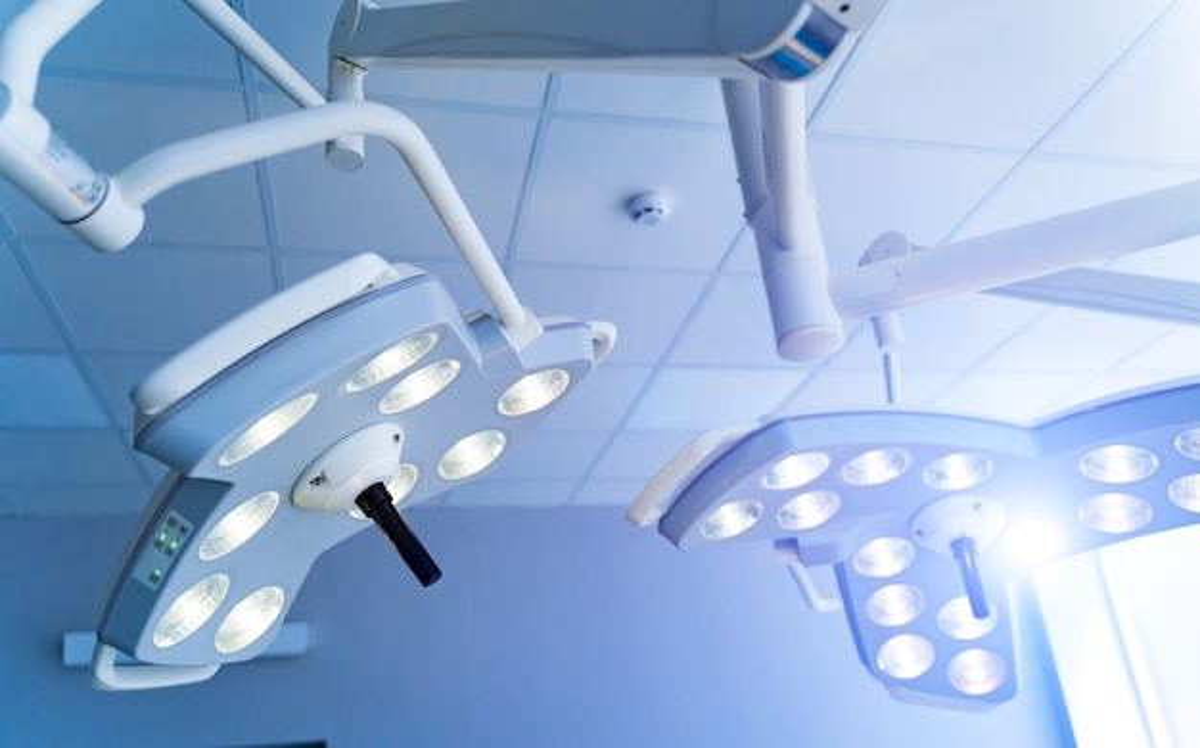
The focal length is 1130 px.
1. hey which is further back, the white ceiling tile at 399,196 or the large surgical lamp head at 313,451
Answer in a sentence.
Of the white ceiling tile at 399,196 and the large surgical lamp head at 313,451, the one sitting further away is the white ceiling tile.
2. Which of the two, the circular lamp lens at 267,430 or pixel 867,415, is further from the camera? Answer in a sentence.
When the circular lamp lens at 267,430 and pixel 867,415 are compared by camera distance, the farther is pixel 867,415.
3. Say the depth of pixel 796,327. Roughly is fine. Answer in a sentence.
Relative to the camera, pixel 796,327 sits at a depth of 132 cm.
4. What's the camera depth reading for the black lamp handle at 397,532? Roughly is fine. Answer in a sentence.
The image puts the black lamp handle at 397,532 at a depth of 116 cm.
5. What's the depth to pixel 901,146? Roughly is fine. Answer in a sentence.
The range from the camera to pixel 901,146 is 252 cm.
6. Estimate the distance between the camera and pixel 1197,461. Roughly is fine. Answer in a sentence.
In camera coordinates, pixel 1197,461 has a depth of 135 cm.
